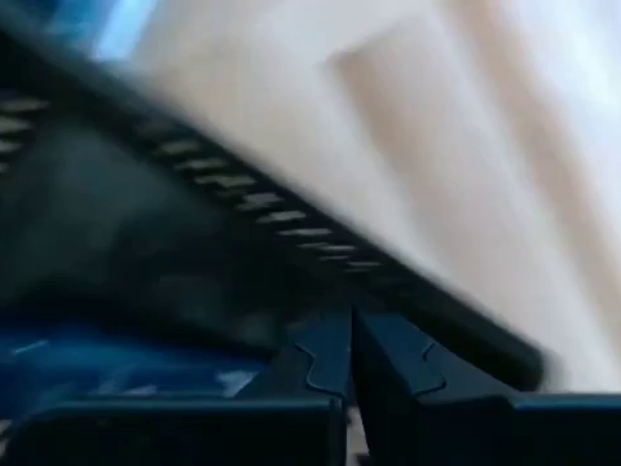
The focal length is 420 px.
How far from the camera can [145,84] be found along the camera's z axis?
123 mm

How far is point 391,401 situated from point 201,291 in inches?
3.16

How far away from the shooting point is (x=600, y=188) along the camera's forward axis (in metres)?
0.143

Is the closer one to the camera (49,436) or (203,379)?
(49,436)

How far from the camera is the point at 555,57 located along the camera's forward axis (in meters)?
0.135

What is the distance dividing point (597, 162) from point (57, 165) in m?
0.173

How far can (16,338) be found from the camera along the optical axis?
0.418 feet

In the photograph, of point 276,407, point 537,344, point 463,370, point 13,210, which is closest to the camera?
point 276,407

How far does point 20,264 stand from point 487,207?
148 mm

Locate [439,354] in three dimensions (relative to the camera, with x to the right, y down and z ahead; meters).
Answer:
(0.022, 0.020, 0.070)

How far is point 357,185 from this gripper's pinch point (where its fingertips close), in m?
0.042

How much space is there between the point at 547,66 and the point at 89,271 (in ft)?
0.522

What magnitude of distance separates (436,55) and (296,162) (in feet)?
0.182

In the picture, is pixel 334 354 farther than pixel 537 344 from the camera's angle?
No

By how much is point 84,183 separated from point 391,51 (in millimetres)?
101

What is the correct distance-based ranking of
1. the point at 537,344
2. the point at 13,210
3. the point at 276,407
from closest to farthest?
the point at 276,407
the point at 13,210
the point at 537,344

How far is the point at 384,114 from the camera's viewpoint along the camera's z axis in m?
0.131

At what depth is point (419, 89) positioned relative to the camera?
132 mm

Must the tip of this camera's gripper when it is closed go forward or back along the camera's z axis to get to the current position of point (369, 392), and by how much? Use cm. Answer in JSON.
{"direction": "back", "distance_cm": 2.9}

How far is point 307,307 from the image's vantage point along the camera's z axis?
0.136 m

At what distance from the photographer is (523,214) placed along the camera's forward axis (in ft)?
0.462

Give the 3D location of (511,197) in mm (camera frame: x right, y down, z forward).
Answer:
(68, -12, 140)

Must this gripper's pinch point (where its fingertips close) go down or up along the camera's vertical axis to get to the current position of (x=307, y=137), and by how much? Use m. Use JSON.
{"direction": "up", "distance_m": 0.048}

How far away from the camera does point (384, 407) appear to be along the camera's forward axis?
72 mm

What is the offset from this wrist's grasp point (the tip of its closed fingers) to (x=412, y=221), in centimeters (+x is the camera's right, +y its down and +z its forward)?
(2.2, -2.2, 2.8)

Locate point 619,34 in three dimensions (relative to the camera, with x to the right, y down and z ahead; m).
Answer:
(0.102, -0.066, 0.136)

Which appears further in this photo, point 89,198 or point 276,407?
point 89,198
